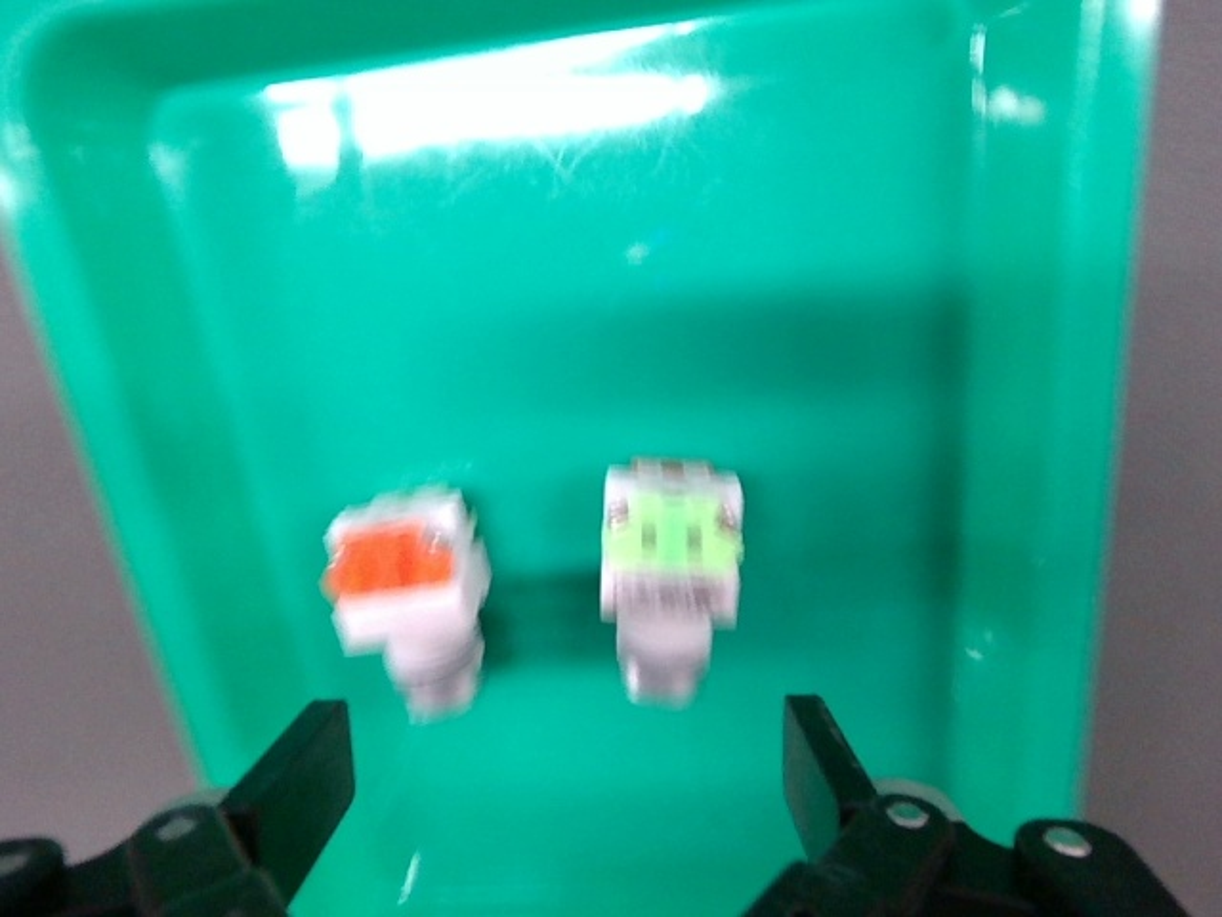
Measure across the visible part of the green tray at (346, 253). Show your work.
Physical size ≈ 26.8 cm
Edges: (88, 458), (1112, 458)
Size in the image = 1112 − 88 = 1024 px
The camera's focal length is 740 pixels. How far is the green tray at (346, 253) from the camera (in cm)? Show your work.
Distance from the camera = focal length × physical size / size in the image = 740 × 26.8 / 1024 = 19.4 cm
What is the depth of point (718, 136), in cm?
19.1
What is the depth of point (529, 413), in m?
0.221
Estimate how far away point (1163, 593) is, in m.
0.226
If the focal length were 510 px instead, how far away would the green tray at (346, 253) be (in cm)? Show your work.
Distance from the camera = focal length × physical size / size in the image = 510 × 26.8 / 1024 = 13.3 cm
